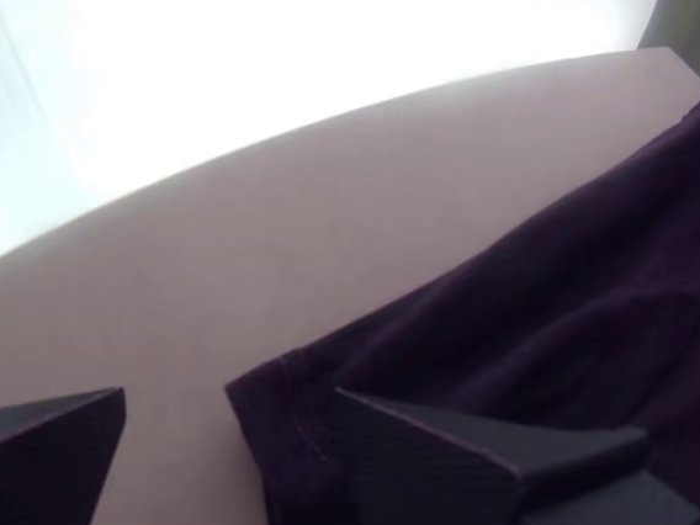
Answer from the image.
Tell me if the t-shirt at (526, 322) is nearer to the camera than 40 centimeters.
yes

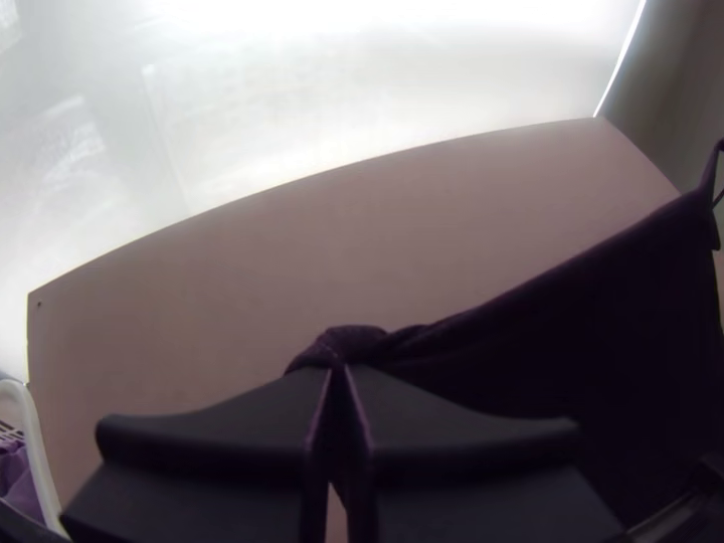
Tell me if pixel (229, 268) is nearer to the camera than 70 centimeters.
yes

